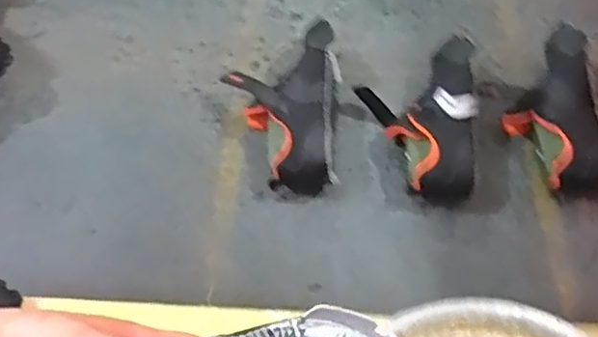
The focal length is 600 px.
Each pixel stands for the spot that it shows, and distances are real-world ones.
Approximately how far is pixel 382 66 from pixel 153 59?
32.8 centimetres

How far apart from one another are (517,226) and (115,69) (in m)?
0.58

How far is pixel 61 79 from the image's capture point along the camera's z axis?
2.734ft

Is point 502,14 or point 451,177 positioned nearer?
point 451,177

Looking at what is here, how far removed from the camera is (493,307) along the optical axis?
553mm

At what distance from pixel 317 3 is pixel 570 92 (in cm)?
38.1

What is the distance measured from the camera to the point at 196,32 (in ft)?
2.89

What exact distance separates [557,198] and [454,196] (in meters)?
0.15

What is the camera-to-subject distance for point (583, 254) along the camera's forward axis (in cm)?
73.9

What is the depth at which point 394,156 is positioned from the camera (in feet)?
2.60

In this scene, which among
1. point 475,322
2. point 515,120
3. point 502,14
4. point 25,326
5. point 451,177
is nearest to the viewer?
point 25,326

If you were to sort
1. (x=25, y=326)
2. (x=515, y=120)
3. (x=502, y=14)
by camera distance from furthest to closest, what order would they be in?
1. (x=502, y=14)
2. (x=515, y=120)
3. (x=25, y=326)

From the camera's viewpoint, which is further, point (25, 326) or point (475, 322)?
point (475, 322)

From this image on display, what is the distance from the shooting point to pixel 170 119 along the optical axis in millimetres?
808

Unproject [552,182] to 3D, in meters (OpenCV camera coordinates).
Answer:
(0.323, 0.017, 0.773)

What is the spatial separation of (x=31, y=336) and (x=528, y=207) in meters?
0.61

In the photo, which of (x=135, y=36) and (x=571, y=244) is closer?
(x=571, y=244)

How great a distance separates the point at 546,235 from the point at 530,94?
19.1 centimetres

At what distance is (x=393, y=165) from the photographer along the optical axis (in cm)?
78.3

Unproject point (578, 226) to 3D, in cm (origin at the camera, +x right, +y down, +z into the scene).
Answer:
(35.1, 7.3, 76.4)

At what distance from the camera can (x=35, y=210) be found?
2.398ft

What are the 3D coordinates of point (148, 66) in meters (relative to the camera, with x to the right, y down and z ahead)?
(-0.213, -0.144, 0.841)

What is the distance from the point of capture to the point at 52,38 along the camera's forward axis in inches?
34.17
